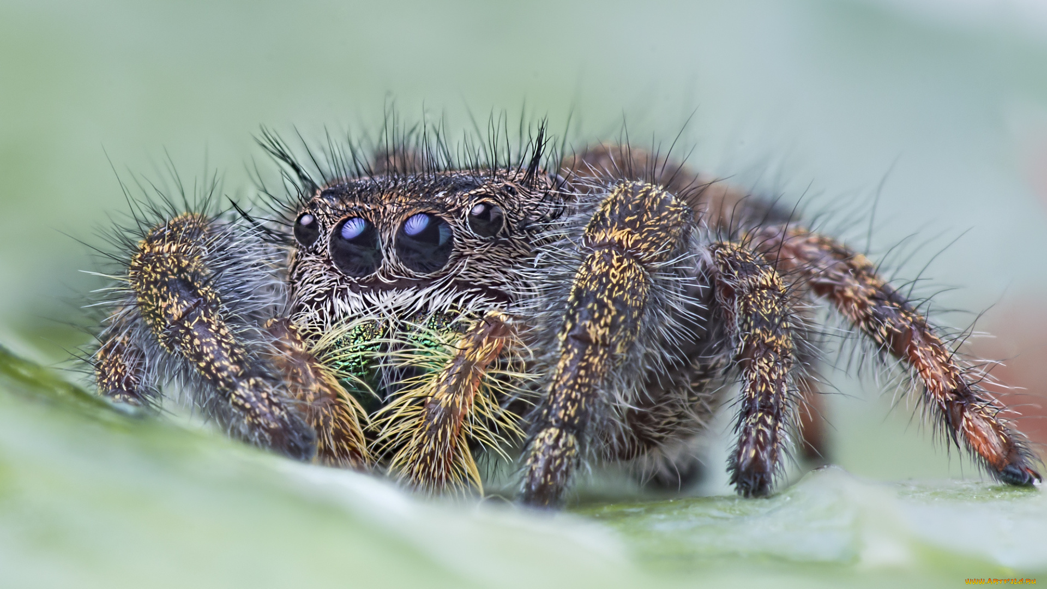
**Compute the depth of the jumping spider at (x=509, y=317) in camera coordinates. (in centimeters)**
Around 1.6 cm.

